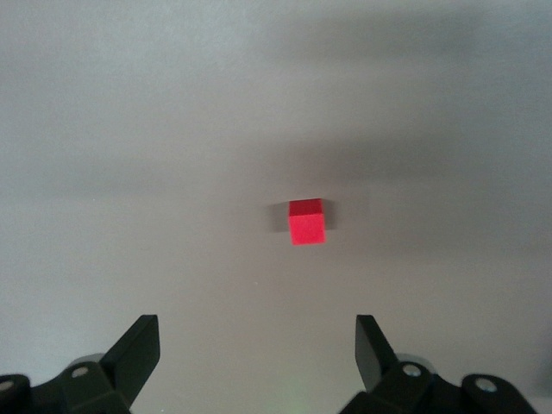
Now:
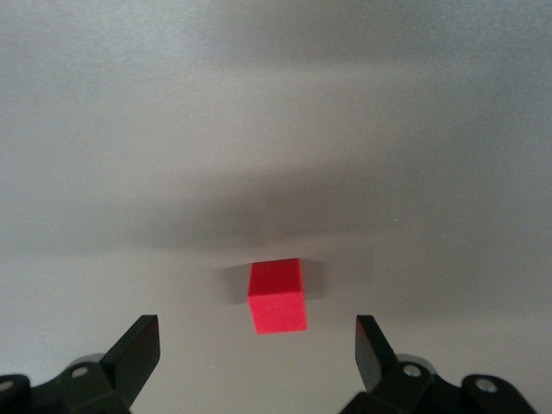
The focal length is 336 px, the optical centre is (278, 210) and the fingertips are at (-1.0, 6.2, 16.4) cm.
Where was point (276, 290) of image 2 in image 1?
[307, 213]
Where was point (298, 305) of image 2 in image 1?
[321, 224]
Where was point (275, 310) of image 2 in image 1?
[306, 227]
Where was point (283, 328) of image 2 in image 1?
[310, 240]
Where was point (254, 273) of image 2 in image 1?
[290, 206]
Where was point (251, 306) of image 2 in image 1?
[290, 223]
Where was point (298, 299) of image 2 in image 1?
[321, 219]
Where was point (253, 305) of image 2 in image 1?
[291, 223]
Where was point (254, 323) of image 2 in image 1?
[291, 236]
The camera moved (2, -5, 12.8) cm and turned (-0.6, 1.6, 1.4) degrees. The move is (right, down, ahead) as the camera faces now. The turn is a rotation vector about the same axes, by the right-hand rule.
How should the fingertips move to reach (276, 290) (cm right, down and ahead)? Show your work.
Match in image 1: (307, 213)
Lens distortion: small
Corrected for the turn = (307, 213) rotated by (0.6, -1.6, -1.4) degrees = (298, 209)
Disparity in y = 209 - 290 = -81 px
Pixels from centre = 209 - 210 = -1 px
Depth = (focal length * move down - pixels from centre * move ahead) / disparity = (336 * (-5) - (-1) * 12.8) / (-81) = (-1680 - (-12.8)) / (-81) = -1667.2 / (-81) = 20.6 cm
Right of the camera = (x - centre x) * depth / focal length = (276 - 278) * 20.6 / 336 = -0.1 cm
Down from the camera = (y - centre y) * depth / focal length = (290 - 210) * 20.6 / 336 = 4.9 cm
From the fingertips = (right, down, depth) - fingertips = (-0.1, 4.9, 20.6) - (-1.0, 6.2, 16.4) = (0.9, -1.3, 4.2) cm
Between the fingers? no
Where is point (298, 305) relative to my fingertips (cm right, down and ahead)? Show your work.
Match in image 1: (321, 224)
Lens distortion: small
Corrected for the turn = (321, 224) rotated by (0.6, -1.6, -1.4) degrees = (312, 220)
Disparity in y = 220 - 305 = -85 px
Pixels from centre = 220 - 210 = 10 px
Depth = (focal length * move down - pixels from centre * move ahead) / disparity = (336 * (-5) - 10 * 12.8) / (-85) = (-1680 - 128) / (-85) = -1808 / (-85) = 21.3 cm
Right of the camera = (x - centre x) * depth / focal length = (298 - 278) * 21.3 / 336 = 1.3 cm
Down from the camera = (y - centre y) * depth / focal length = (305 - 210) * 21.3 / 336 = 6.0 cm
From the fingertips = (right, down, depth) - fingertips = (1.3, 6.0, 21.3) - (-1.0, 6.2, 16.4) = (2.3, -0.2, 4.9) cm
Between the fingers? no
